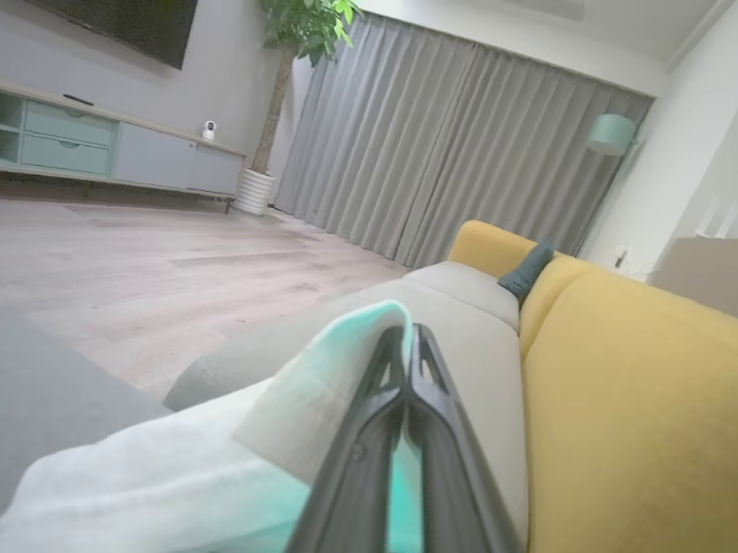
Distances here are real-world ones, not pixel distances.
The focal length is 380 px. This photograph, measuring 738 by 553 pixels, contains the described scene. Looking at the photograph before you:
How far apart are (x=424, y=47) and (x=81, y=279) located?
10.957 feet

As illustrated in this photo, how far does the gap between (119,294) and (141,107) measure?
5.769 ft

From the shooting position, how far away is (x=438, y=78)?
3509 millimetres

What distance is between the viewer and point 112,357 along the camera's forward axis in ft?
3.443

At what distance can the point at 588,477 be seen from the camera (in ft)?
1.403

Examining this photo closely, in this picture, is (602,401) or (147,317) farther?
(147,317)

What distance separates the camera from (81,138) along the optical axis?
2042 mm

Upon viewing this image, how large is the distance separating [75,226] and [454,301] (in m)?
1.746

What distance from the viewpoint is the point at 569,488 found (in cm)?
46.0

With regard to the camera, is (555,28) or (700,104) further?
(555,28)

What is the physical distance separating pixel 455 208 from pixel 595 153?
1.255 meters

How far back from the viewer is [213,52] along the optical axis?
2896 millimetres

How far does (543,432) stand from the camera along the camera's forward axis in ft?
2.234

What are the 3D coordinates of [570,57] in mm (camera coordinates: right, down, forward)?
(1655, -1805, 3081)

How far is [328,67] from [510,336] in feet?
11.698

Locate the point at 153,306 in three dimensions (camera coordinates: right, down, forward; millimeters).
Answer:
(-748, 106, 1379)

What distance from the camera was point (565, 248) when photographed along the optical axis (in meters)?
3.248

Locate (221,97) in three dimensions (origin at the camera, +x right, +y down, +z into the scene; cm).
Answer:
(-111.9, -136.2, 309.0)

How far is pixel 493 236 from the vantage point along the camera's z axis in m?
2.580

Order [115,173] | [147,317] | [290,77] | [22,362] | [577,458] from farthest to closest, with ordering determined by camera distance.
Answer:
[290,77] → [115,173] → [147,317] → [577,458] → [22,362]

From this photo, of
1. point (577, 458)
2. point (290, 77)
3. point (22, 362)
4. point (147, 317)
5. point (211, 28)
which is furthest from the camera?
point (290, 77)

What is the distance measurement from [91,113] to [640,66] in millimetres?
3733

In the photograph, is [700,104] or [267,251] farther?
[267,251]
